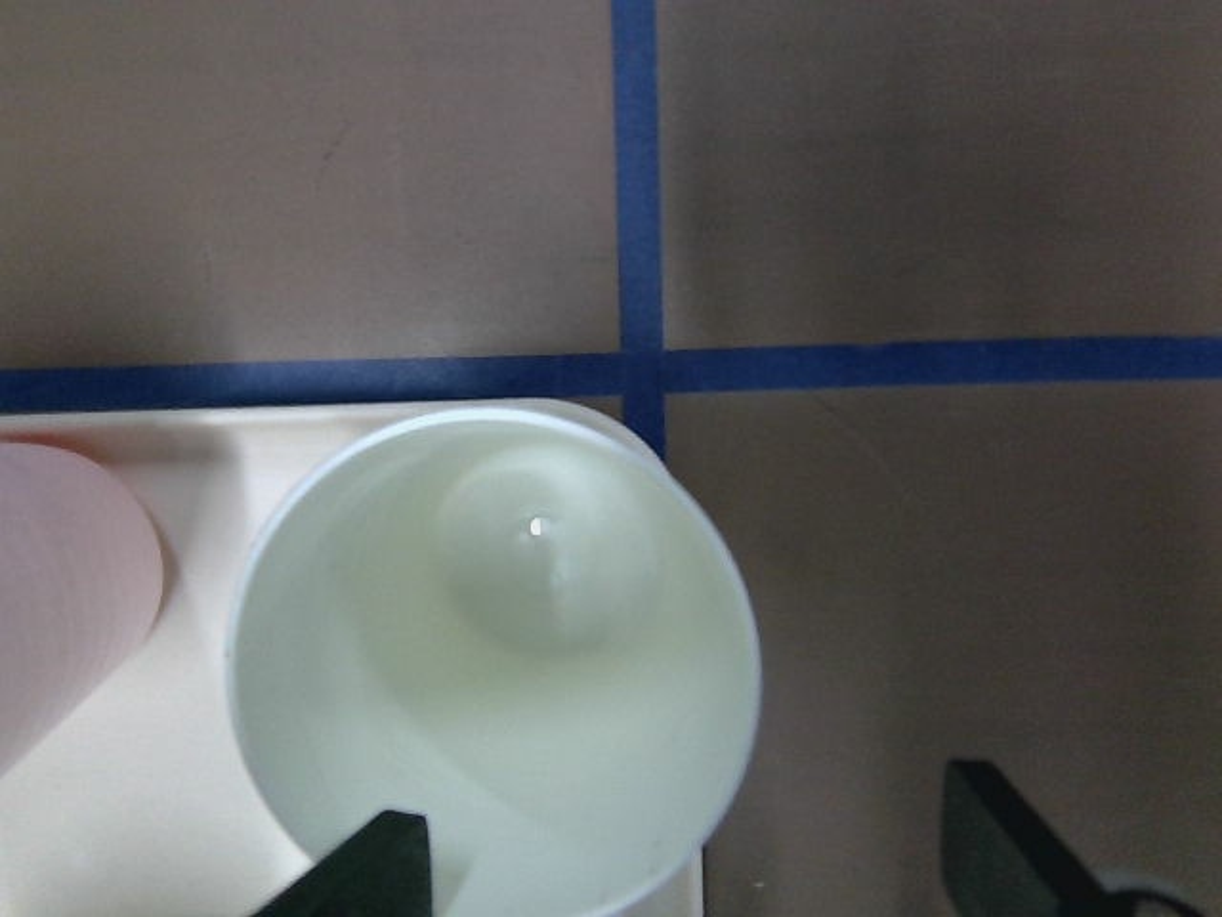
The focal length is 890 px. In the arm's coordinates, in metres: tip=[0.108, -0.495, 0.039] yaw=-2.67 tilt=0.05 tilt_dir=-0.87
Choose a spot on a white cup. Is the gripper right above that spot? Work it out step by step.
White cup: pixel (493, 629)
Spot straight below the gripper: (684, 779)
Gap right in the picture ≈ -0.041 m
Gap up in the picture ≈ 0.017 m
Picture right, in the arm's axes = (cos(yaw), sin(yaw)) = (cos(-2.67), sin(-2.67)) = (-0.891, -0.454)
Picture up, in the arm's axes = (-sin(yaw), cos(yaw)) = (0.454, -0.891)
Move = gap right · picture right + gap up · picture up = -0.041 · (-0.891, -0.454) + 0.017 · (0.454, -0.891) = (0.044, 0.003) m
Target = tip + move = (0.108, -0.495) + (0.044, 0.003) = (0.152, -0.492) m
Length of the move = √(0.044² + 0.003²) = 0.044 m
Lined up (within 0.02 m)? 0.044 ≥ 0.02, so no
